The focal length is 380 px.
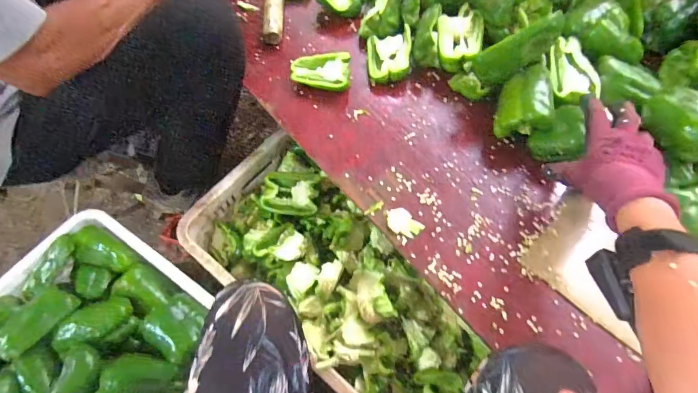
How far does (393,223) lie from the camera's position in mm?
501

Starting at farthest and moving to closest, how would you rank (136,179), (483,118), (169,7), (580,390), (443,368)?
(136,179) > (169,7) > (483,118) > (443,368) > (580,390)

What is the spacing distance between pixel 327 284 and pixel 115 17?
17.60 inches

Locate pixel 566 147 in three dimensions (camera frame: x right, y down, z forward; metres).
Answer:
(0.289, -0.066, 0.503)

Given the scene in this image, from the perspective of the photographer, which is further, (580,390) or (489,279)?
(489,279)

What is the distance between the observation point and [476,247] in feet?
1.589

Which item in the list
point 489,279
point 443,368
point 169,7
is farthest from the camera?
point 169,7

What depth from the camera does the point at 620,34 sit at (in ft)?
1.794

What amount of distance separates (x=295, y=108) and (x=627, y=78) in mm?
481

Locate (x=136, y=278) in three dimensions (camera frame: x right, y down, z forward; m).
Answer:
(-0.314, 0.121, 0.558)

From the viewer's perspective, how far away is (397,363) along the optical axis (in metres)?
0.522

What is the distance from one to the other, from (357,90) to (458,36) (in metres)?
0.176

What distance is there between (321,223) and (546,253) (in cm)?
34.3

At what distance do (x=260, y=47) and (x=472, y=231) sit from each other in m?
0.470

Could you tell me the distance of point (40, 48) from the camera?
44.4 cm

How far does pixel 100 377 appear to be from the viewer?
480 millimetres

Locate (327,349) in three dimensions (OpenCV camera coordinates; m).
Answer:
(-0.029, 0.207, 0.511)

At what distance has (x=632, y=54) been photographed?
1.816 feet

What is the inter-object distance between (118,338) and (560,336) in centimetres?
56.2

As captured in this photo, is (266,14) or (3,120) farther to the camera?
(266,14)

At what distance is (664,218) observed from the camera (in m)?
0.331

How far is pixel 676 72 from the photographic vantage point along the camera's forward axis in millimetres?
562

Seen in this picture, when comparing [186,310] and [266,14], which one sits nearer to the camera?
[186,310]
